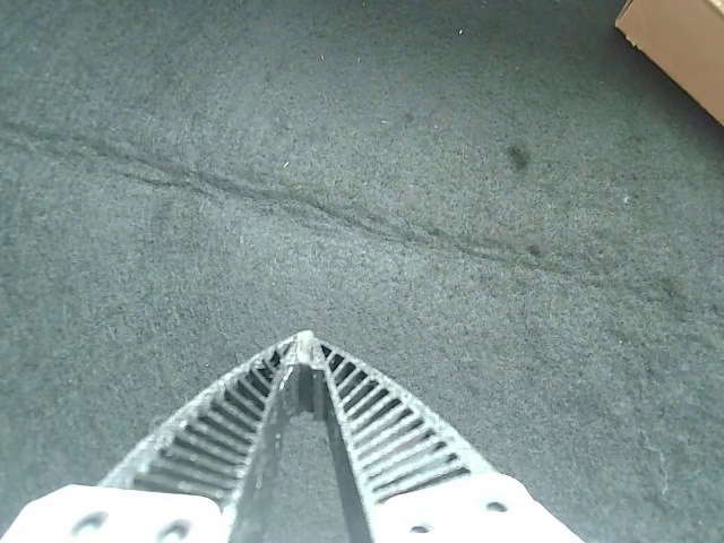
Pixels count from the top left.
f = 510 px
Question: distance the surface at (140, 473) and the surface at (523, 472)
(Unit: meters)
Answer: About 0.12 meters.

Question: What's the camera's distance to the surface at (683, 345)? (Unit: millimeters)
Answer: About 192 millimeters.

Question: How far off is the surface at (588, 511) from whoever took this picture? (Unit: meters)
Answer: About 0.16 meters.

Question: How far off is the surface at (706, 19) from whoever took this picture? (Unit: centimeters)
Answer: About 21 centimeters.

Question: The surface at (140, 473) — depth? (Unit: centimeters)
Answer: About 8 centimeters.

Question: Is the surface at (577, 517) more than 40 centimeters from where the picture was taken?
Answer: Nope.

